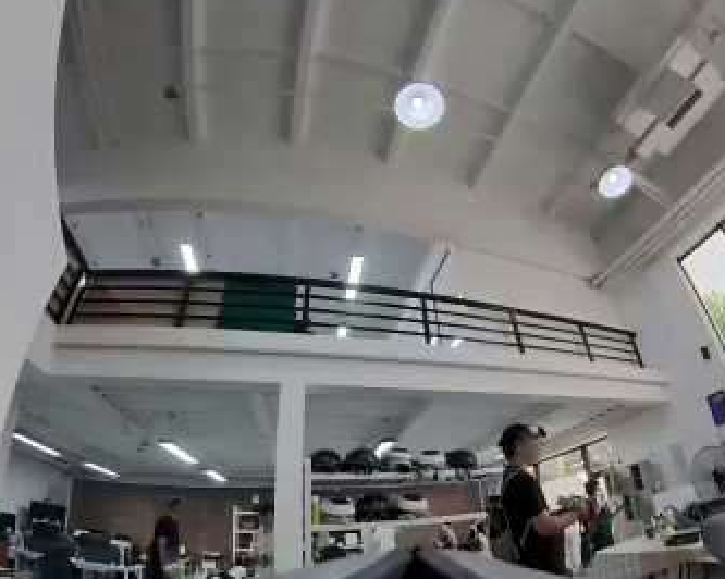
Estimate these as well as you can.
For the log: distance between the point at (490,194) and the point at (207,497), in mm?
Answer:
6821 millimetres
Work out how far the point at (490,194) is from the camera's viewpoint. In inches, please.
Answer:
196.3 inches
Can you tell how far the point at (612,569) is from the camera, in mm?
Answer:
1154 millimetres
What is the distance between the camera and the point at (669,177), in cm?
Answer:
373.1 centimetres
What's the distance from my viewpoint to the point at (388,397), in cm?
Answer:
300.1 centimetres
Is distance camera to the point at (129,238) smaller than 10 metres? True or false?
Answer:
true
